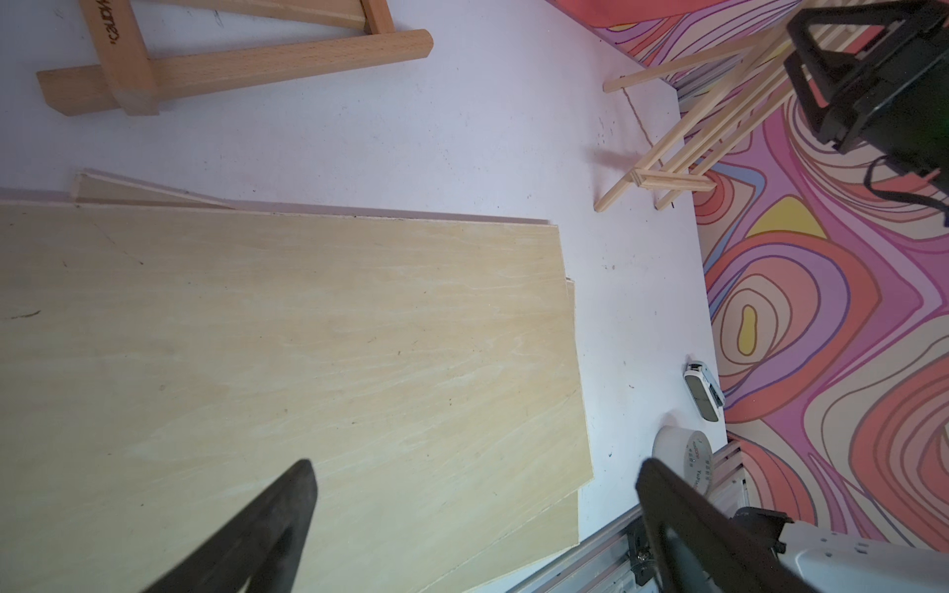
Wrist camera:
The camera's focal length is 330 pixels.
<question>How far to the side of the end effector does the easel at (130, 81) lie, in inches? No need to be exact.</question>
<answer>left: 8 inches</answer>
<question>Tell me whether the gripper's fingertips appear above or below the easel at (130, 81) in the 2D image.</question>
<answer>below</answer>
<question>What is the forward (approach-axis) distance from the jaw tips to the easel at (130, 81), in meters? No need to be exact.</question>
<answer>approx. 0.16 meters</answer>
